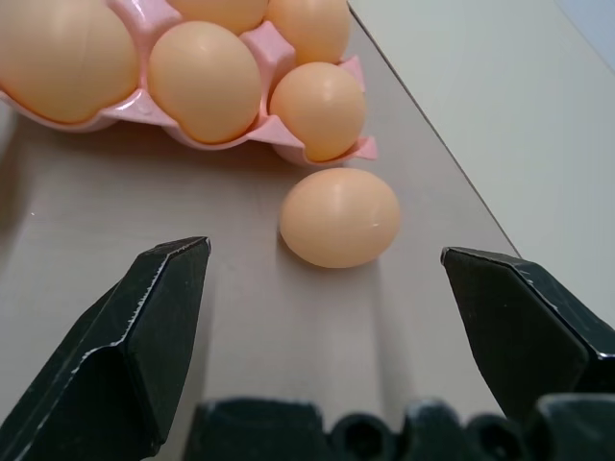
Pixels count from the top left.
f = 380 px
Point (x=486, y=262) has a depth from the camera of 8.2 centimeters.
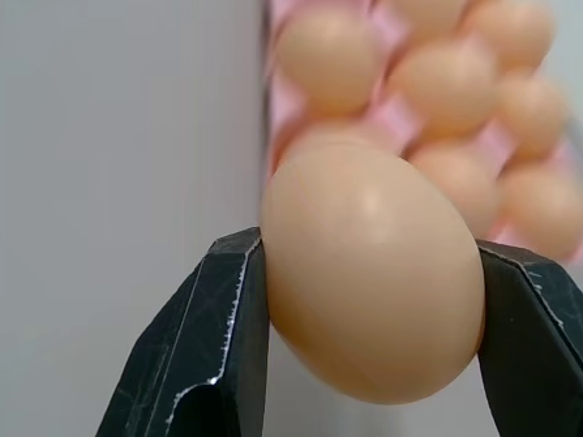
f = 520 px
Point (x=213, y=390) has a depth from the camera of 6.0 centimeters.
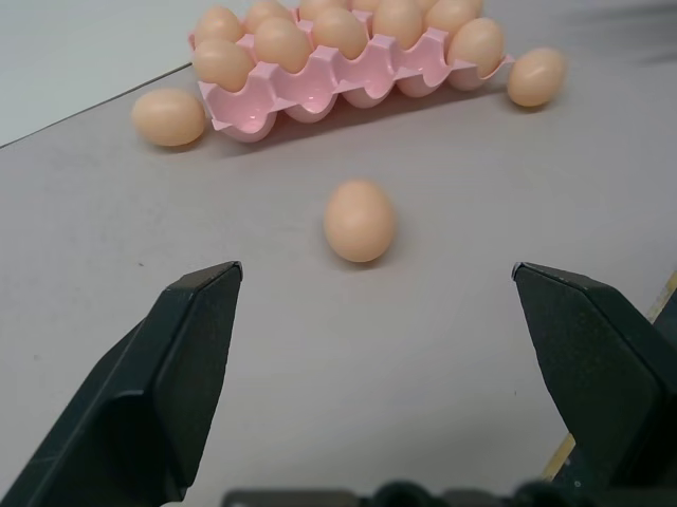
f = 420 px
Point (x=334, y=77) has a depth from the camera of 30.2 centimeters.
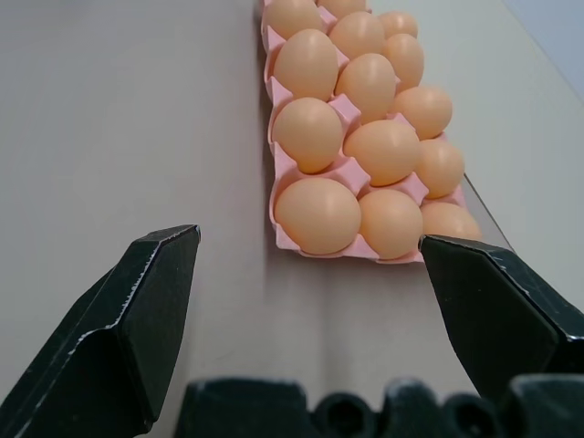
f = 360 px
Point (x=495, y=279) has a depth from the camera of 7.0 centimeters.
